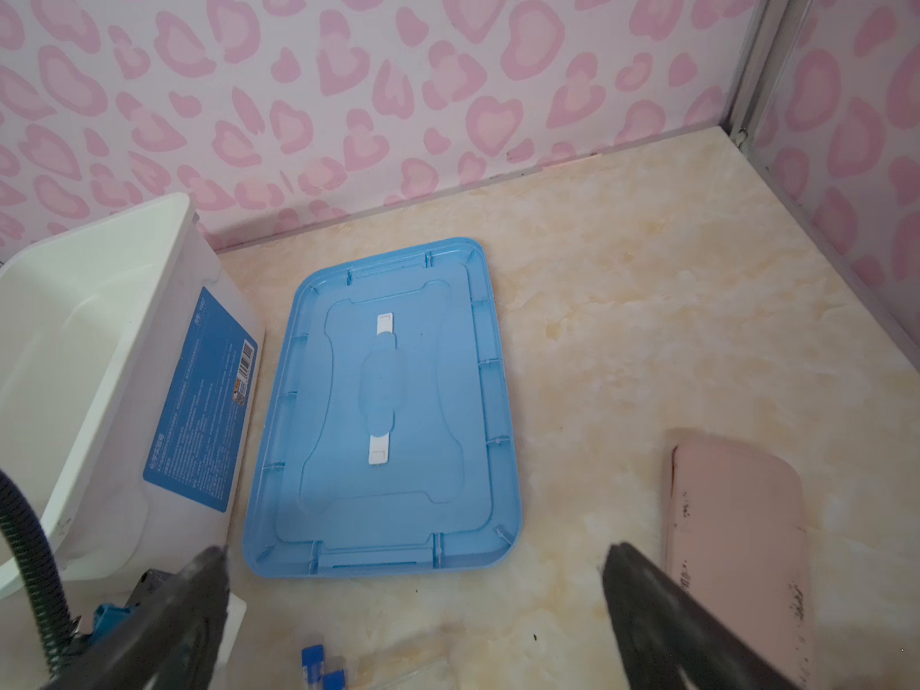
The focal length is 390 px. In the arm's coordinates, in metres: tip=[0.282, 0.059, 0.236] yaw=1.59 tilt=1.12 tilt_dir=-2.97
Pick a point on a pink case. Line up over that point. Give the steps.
Pink case: at (738, 539)
Going straight down, the gripper lands at: (507, 618)
Offset right in the picture ~ 0.147 m
Offset up in the picture ~ 0.033 m
Picture right, in the arm's axes = (cos(yaw), sin(yaw)) = (cos(1.59), sin(1.59)) = (-0.019, 1.000)
Picture up, in the arm's axes = (-sin(yaw), cos(yaw)) = (-1.000, -0.019)
Move = offset right * picture right + offset up * picture up = 0.147 * (-0.019, 1.000) + 0.033 * (-1.000, -0.019) = (-0.036, 0.146) m
Goal = tip + move = (0.282, 0.059) + (-0.036, 0.146) = (0.246, 0.205) m
Distance to move = sqrt((-0.036)**2 + 0.146**2) = 0.150 m
Lined up already (within 0.02 m)? 0.150 >= 0.02, so no
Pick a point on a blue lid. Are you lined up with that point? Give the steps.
Blue lid: at (384, 406)
Going straight down, the gripper lands at: (507, 618)
Offset right in the picture ~ -0.094 m
Offset up in the picture ~ 0.166 m
Picture right, in the arm's axes = (cos(yaw), sin(yaw)) = (cos(1.59), sin(1.59)) = (-0.019, 1.000)
Picture up, in the arm's axes = (-sin(yaw), cos(yaw)) = (-1.000, -0.019)
Move = offset right * picture right + offset up * picture up = -0.094 * (-0.019, 1.000) + 0.166 * (-1.000, -0.019) = (-0.164, -0.097) m
Goal = tip + move = (0.282, 0.059) + (-0.164, -0.097) = (0.118, -0.038) m
Distance to move = sqrt((-0.164)**2 + (-0.097)**2) = 0.191 m
Lined up (within 0.02 m)? 0.191 >= 0.02, so no
